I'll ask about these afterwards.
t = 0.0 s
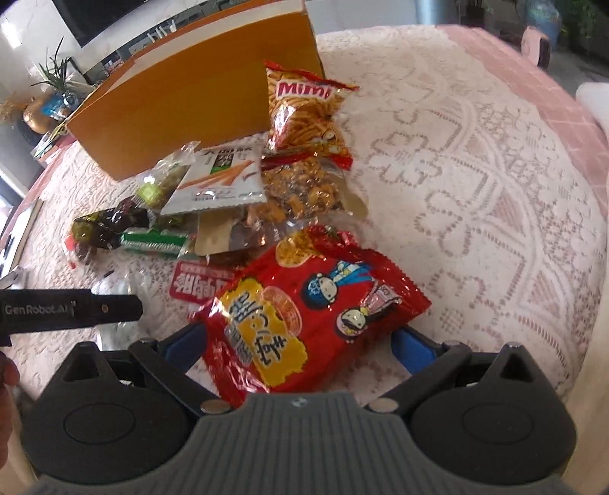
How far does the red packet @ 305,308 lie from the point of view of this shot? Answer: ~14.6 cm
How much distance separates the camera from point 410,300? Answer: ~14.0 cm
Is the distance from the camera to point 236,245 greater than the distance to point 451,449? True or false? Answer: true
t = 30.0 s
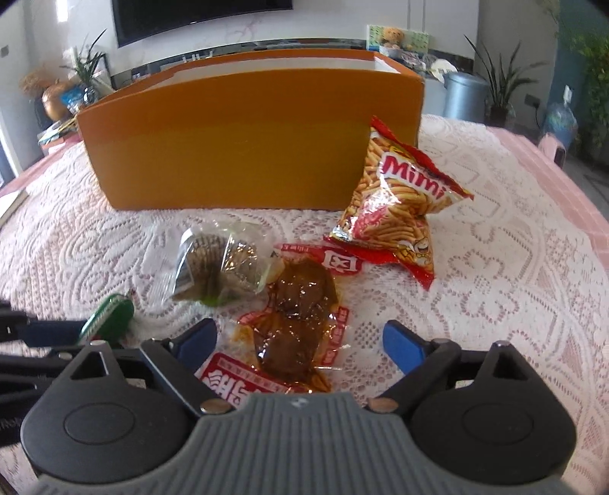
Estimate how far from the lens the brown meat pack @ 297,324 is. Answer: ~14.9 cm
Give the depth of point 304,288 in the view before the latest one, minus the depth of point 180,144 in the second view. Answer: -4.5 cm
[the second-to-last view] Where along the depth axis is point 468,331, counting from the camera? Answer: ~13.9 cm
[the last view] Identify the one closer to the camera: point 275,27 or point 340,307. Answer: point 340,307
